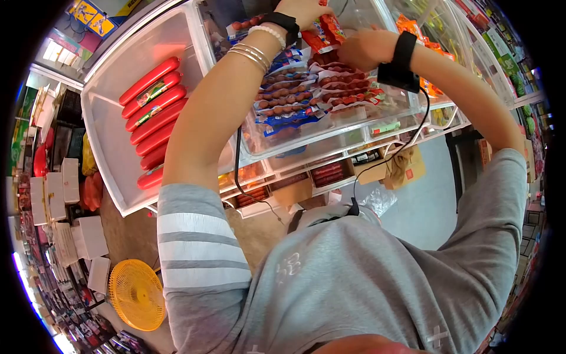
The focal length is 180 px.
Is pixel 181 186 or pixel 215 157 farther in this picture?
pixel 215 157

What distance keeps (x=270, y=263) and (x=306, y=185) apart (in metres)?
0.689

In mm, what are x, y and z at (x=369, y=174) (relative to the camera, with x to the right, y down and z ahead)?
(475, -44, 897)

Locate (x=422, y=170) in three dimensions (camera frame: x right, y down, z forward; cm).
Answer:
(109.6, -9.7, 109.4)

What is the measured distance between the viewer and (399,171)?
3.331 ft

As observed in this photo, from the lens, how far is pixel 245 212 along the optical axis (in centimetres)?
102.1

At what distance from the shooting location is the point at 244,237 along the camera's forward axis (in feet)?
4.741

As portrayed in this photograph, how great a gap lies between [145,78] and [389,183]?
1.308 m

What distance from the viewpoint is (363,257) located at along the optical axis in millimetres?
212

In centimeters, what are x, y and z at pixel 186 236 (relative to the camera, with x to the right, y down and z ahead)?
(-8.6, 4.9, 14.4)

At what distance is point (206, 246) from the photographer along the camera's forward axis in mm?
158

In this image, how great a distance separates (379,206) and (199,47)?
1.496 meters

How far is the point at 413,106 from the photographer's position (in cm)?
23.6

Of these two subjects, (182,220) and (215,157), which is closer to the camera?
(182,220)

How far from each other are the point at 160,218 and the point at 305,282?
0.189 m

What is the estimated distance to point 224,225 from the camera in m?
0.182

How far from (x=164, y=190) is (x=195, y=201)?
0.036 m

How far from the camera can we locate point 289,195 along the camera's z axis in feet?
3.087

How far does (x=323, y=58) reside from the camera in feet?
0.993

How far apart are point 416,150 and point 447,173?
0.587 m
